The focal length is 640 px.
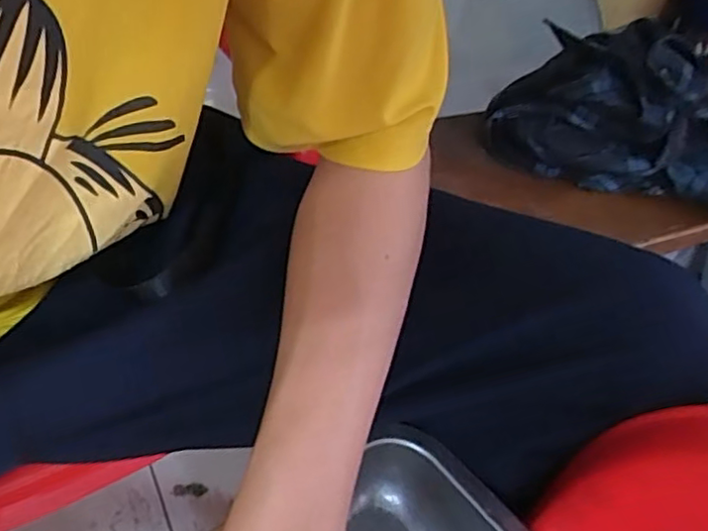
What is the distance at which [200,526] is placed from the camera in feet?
2.538

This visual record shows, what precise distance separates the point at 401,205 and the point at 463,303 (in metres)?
0.112

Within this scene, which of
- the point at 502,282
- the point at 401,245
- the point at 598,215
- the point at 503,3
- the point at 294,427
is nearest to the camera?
the point at 294,427

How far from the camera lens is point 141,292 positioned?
355 millimetres

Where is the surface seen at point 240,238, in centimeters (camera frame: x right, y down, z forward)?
(-6.5, -1.6, 36.3)

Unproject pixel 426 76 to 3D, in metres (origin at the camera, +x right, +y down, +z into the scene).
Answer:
(0.035, -0.092, 0.320)

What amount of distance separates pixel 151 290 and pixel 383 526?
18.5 cm

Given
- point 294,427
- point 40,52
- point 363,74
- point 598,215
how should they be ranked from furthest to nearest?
point 598,215, point 363,74, point 294,427, point 40,52

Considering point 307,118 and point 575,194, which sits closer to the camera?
point 307,118

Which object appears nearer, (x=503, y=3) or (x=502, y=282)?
(x=502, y=282)

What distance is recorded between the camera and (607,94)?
2.086 feet

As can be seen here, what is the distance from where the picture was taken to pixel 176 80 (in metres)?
0.268

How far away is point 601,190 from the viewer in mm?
688

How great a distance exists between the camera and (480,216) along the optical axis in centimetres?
41.3

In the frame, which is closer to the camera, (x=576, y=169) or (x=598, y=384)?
(x=598, y=384)

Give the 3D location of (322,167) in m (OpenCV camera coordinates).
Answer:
(-0.018, -0.053, 0.347)

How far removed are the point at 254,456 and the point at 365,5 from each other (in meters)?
0.196

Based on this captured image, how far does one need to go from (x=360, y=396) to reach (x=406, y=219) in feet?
0.321

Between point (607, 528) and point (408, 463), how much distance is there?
102 mm

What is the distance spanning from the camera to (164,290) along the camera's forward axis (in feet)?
1.158

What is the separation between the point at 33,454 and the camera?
28.8cm

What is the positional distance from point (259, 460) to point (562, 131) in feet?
1.676

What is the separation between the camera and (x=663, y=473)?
283 millimetres
